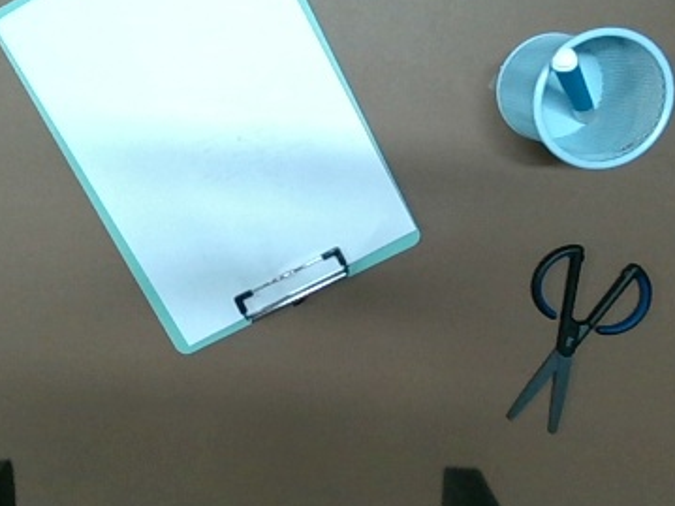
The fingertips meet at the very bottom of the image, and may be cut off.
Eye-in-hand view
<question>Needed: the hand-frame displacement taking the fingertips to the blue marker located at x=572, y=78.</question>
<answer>200 millimeters right / 115 millimeters up / 315 millimeters forward.</answer>
